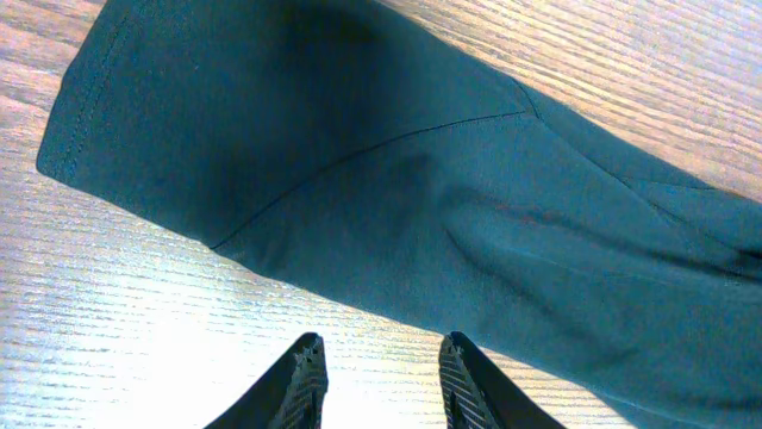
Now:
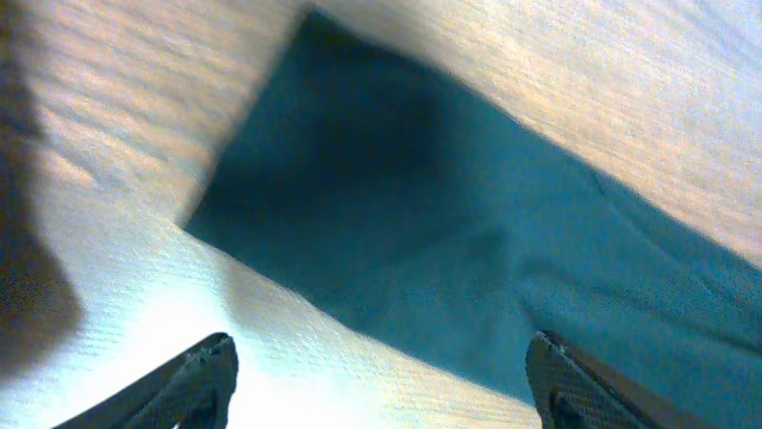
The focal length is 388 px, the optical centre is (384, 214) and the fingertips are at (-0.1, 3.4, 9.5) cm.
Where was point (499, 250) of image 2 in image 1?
[419, 179]
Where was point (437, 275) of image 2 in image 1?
[348, 208]
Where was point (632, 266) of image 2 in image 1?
[569, 189]
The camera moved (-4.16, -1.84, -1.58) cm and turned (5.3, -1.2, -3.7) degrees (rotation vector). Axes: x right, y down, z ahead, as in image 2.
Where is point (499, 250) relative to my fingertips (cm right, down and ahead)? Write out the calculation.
Match in image 1: (419, 179)
Lens distortion: small
Without the rotation = (419, 179) rotated by (-5.3, 1.2, 3.7) degrees = (428, 218)
Disparity in x = 428 - 499 = -71 px
Pixels from centre = 428 - 384 = 44 px
Depth = (focal length × move right - pixels from centre × move ahead) / disparity = (388 × (-4.16) - 44 × (-1.58)) / (-71) = (-1614.08 - (-69.52)) / (-71) = -1544.56 / (-71) = 21.8 cm
Right of the camera = (x - centre x) × depth / focal length = (499 - 384) × 21.8 / 388 = 6.5 cm
Down from the camera = (y - centre y) × depth / focal length = (250 - 214) × 21.8 / 388 = 2.0 cm
From the fingertips = (right, down, depth) - fingertips = (6.5, 2.0, 21.8) - (-0.1, 3.4, 9.5) = (6.6, -1.4, 12.3) cm
Is that point where the fingertips would close? no
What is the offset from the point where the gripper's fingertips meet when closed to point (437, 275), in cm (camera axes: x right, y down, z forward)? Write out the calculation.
Match in image 1: (348, 208)
Lens distortion: small
Without the rotation = (348, 208) rotated by (-5.3, 1.2, 3.7) degrees = (355, 242)
Disparity in x = 355 - 437 = -82 px
Pixels from centre = 355 - 384 = -29 px
Depth = (focal length × move right - pixels from centre × move ahead) / disparity = (388 × (-4.16) - (-29) × (-1.58)) / (-82) = (-1614.08 - 45.82) / (-82) = -1659.9 / (-82) = 20.2 cm
Right of the camera = (x - centre x) × depth / focal length = (437 - 384) × 20.2 / 388 = 2.8 cm
Down from the camera = (y - centre y) × depth / focal length = (275 - 214) × 20.2 / 388 = 3.2 cm
From the fingertips = (right, down, depth) - fingertips = (2.8, 3.2, 20.2) - (-0.1, 3.4, 9.5) = (2.9, -0.2, 10.7) cm
Is that point where the fingertips would close? no
